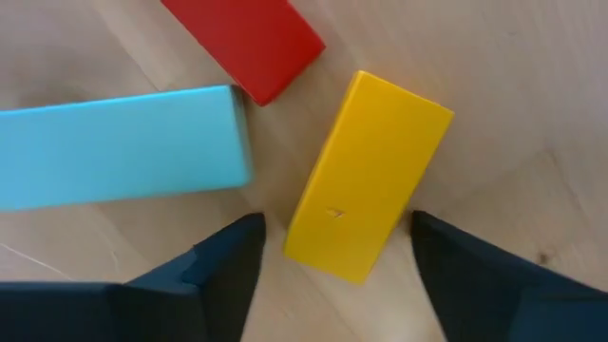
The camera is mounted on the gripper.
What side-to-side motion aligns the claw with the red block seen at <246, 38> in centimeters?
left 2.7
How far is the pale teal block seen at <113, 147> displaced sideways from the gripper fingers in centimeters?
left 7.0
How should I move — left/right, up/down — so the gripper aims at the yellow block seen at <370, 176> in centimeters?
right 0.9, then up 2.3
